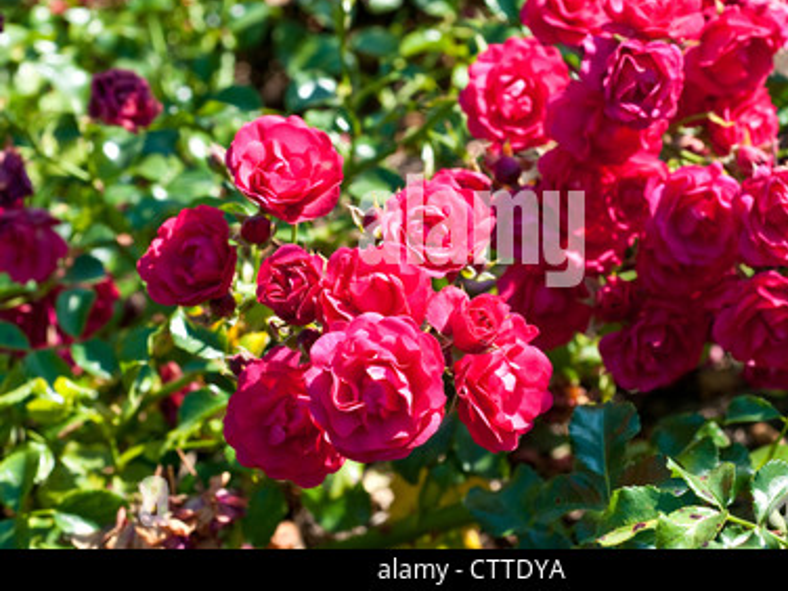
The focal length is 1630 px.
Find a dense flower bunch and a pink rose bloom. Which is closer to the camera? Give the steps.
Dense flower bunch: pixel (650, 187), depth ≈ 68.0 cm
Pink rose bloom: pixel (378, 386), depth ≈ 58.3 cm
Compare the depths: 58.3 < 68.0
Closer: pink rose bloom
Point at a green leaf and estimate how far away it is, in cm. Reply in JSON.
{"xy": [604, 441], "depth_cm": 68.4}
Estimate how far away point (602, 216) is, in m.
0.691
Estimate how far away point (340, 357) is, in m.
0.586
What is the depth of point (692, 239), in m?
0.667
